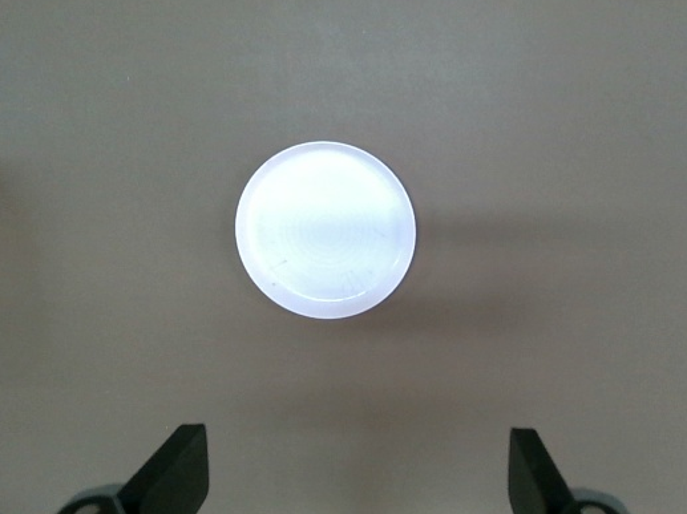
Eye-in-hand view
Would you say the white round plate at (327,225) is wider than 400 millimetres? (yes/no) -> No.
